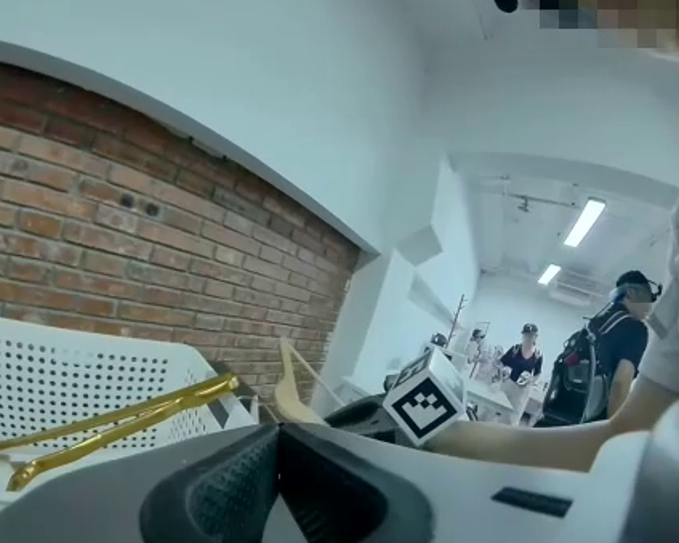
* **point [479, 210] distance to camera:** 334 centimeters
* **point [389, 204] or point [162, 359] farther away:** Point [389, 204]
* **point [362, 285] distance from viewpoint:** 137 centimeters
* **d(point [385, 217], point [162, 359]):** 123 centimeters
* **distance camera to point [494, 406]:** 210 centimeters
